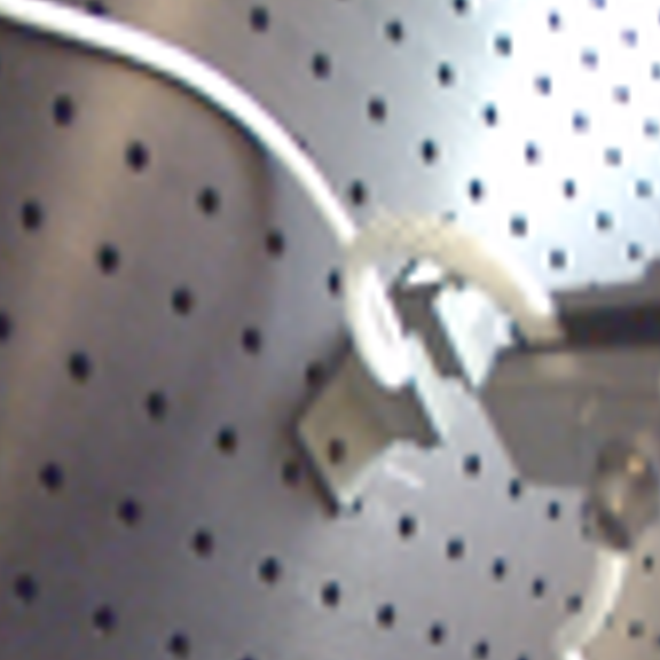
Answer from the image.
- measured distance the clip at pixel x=365, y=404 to the point at x=522, y=129: 115 millimetres.
- the point at x=381, y=153–the point at x=286, y=522 distance: 100 millimetres.
- the point at x=412, y=35 camera range: 293 millimetres.
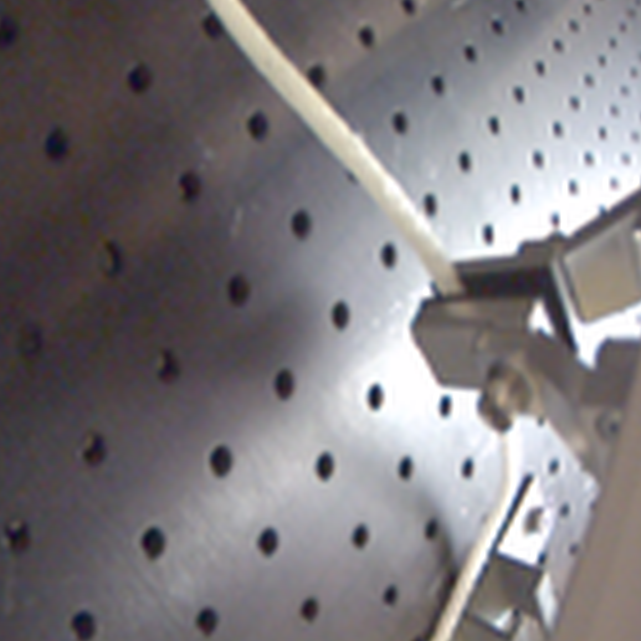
- measured distance the point at x=202, y=258 to the point at x=84, y=84: 45 millimetres.
- the point at x=141, y=197–the point at x=23, y=28 distance: 44 millimetres.
- the point at x=141, y=197 camera range: 127 millimetres.
